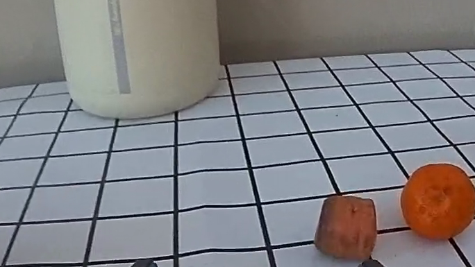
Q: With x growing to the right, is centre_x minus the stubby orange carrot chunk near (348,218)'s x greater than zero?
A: No.
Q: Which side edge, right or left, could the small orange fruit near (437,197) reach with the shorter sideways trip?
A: Right.
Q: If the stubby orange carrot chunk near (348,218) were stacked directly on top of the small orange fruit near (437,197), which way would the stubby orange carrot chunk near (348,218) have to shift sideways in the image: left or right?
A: Right.
